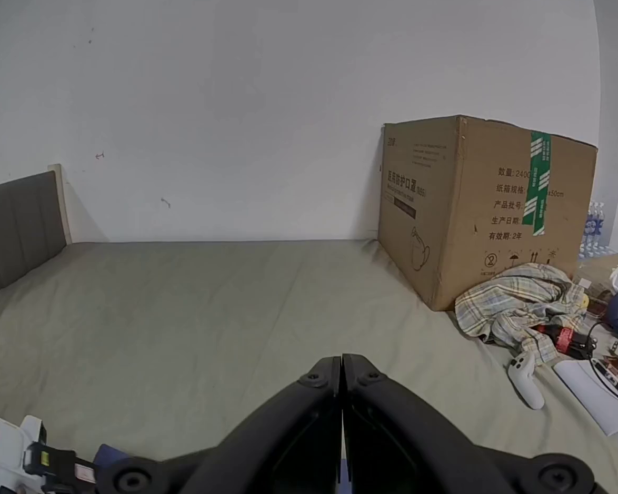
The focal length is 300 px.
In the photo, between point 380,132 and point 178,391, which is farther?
point 380,132

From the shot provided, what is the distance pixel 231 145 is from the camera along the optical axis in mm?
1133

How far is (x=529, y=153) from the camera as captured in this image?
0.580 metres

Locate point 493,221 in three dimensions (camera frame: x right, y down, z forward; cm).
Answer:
(45.0, -6.0, 63.8)

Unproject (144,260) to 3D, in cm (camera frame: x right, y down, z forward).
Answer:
(-61.6, 5.5, 102.2)

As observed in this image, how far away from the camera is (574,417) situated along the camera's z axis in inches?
12.71

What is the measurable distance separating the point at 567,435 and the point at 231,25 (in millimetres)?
1550

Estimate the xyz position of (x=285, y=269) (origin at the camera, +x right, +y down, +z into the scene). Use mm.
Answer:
(-77, 74, 973)

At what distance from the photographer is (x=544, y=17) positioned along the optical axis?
2.940 ft

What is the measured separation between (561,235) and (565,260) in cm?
9.9

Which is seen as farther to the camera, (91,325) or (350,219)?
(350,219)

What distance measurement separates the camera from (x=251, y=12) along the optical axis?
939 millimetres

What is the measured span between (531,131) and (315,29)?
890mm

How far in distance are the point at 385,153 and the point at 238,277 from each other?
2.404ft

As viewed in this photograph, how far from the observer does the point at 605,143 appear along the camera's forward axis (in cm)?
112.2

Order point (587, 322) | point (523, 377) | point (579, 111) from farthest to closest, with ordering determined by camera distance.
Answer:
point (579, 111), point (587, 322), point (523, 377)

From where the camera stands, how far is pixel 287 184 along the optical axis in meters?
1.198

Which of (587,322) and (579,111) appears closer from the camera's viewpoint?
(587,322)

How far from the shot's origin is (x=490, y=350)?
54.4 centimetres

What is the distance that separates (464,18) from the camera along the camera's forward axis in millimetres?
937

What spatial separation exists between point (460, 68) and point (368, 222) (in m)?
0.809

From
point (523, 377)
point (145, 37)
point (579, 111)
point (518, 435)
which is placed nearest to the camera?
point (518, 435)

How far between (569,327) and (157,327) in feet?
3.160
